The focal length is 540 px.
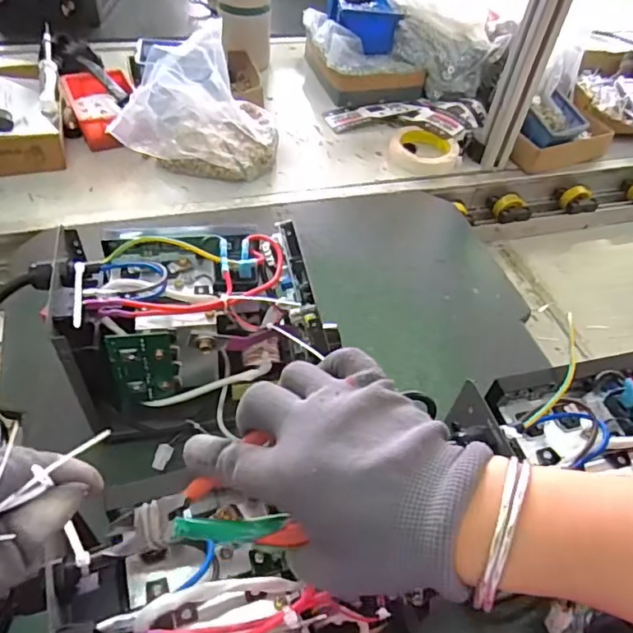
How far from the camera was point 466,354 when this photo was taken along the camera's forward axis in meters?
0.601

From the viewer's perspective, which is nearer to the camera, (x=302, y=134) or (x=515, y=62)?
(x=515, y=62)

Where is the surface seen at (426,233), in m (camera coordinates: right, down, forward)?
(0.149, -0.113, 0.728)

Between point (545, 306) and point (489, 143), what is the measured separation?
0.259m

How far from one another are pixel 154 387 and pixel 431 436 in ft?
0.952

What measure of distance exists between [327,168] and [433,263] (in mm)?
242

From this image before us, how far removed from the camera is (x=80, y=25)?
1.038 m

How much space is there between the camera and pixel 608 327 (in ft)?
2.462

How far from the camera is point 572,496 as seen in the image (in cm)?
21.6

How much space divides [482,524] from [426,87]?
2.943 ft

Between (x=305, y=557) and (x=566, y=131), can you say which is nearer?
(x=305, y=557)

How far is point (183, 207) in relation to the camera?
2.376 ft

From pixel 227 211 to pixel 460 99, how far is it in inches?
19.61

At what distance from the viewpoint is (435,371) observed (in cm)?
58.2

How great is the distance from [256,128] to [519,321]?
46.3 cm

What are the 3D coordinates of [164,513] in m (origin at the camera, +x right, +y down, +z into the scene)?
(-0.079, 0.102, 0.279)

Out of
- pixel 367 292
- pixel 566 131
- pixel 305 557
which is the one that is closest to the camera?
pixel 305 557

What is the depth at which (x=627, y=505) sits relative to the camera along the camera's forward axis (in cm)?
21.0

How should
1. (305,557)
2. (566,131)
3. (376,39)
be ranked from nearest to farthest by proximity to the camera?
(305,557) < (566,131) < (376,39)

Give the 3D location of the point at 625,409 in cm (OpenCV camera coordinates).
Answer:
(22.5, 6.8, 39.0)

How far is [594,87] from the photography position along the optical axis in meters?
1.023

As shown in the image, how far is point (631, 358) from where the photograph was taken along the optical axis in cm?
41.6
